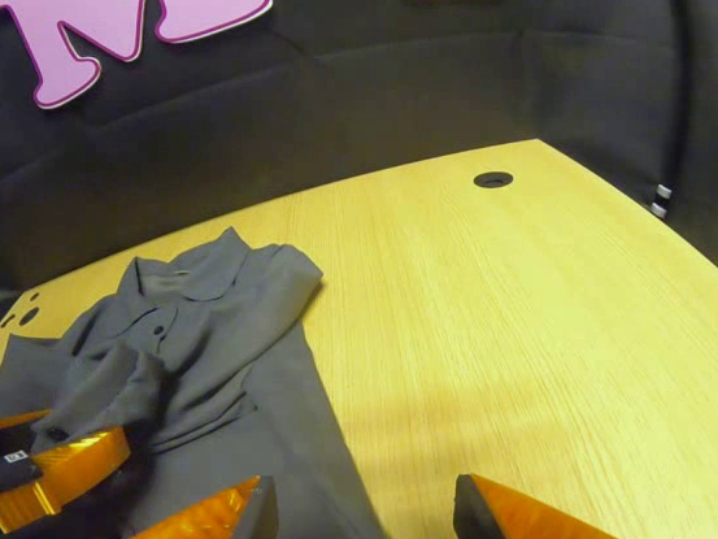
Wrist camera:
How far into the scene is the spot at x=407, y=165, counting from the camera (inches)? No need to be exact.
That's 26 in.

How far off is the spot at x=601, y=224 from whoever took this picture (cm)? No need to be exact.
It's about 41 cm away.

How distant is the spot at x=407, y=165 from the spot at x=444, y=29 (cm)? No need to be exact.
Roughly 27 cm in a straight line.

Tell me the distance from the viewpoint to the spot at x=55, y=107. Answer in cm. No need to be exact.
Roughly 44 cm from the viewpoint.

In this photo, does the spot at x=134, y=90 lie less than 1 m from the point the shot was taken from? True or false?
True.

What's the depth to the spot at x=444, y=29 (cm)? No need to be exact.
That's 49 cm.

